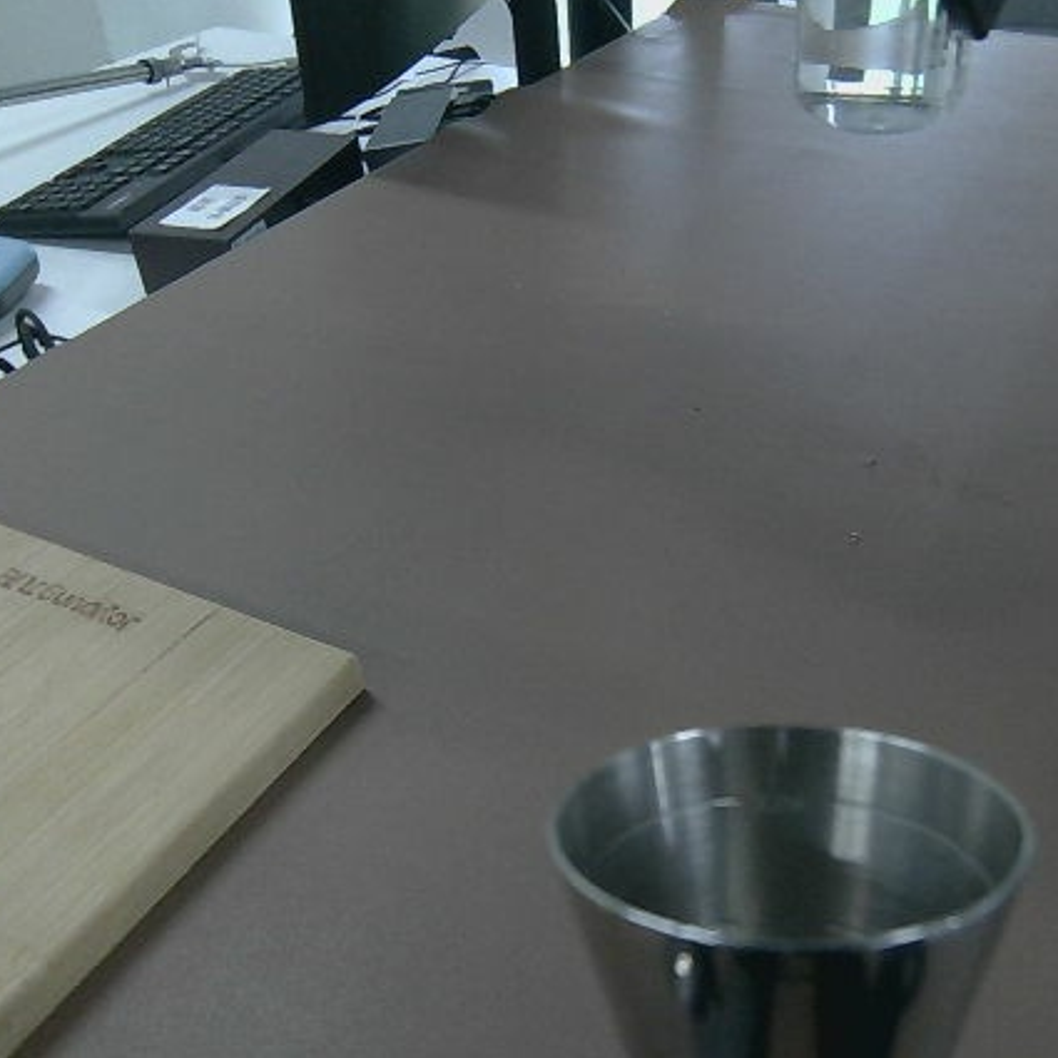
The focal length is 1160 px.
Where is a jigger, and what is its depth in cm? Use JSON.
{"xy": [792, 892], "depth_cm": 15.3}
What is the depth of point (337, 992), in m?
0.331
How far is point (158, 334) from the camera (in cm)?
63.6
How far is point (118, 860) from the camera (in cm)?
34.6
